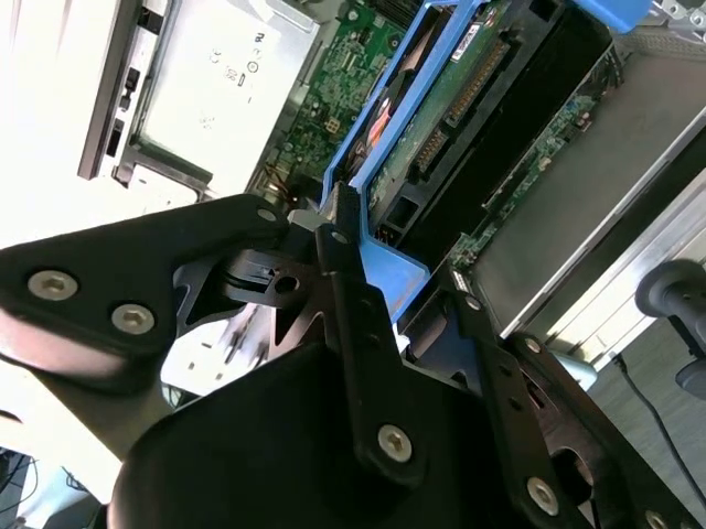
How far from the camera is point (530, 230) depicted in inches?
16.48

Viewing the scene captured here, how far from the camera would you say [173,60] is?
26.2 cm

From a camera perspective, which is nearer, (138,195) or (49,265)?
(49,265)

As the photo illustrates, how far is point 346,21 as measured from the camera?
37.8 cm

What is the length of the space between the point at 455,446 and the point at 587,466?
0.04m

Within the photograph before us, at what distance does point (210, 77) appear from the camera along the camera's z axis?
0.880ft

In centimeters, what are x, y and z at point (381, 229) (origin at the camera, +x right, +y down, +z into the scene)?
(0.9, -1.0, 14.0)

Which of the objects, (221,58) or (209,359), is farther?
(209,359)

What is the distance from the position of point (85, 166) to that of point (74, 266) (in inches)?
10.03

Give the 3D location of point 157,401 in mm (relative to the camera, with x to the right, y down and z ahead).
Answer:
(-31, 22, 68)

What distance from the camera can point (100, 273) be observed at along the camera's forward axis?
0.07 m

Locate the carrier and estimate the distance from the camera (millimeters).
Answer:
(392, 277), 126 millimeters

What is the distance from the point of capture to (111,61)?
251 mm

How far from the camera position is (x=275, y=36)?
25.8 cm

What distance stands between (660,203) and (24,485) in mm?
2478

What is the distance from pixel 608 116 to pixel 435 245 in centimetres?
34.5

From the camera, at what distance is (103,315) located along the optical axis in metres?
0.07
